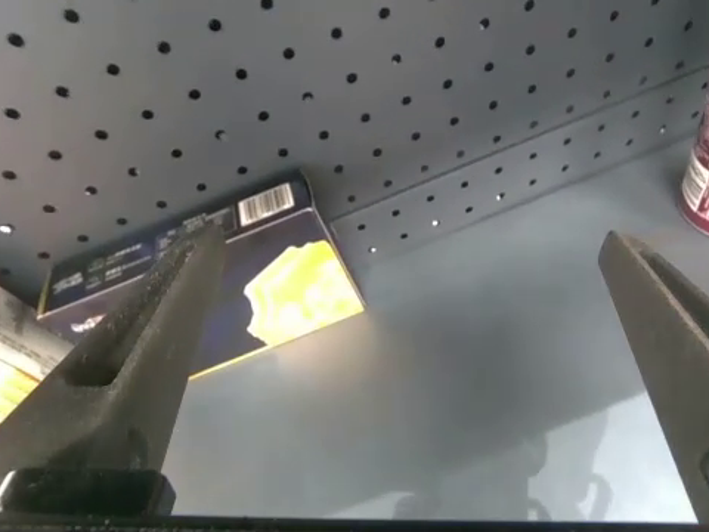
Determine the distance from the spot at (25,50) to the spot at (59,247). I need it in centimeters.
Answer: Approximately 11.4 cm.
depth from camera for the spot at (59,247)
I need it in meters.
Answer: Approximately 0.282 m.
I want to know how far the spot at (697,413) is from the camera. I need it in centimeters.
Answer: Approximately 8.5 cm.
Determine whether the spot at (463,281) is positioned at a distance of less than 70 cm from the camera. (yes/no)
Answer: Yes.
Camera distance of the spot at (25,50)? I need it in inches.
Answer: Approximately 8.1 in.
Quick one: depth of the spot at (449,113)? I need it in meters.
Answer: Approximately 0.282 m.
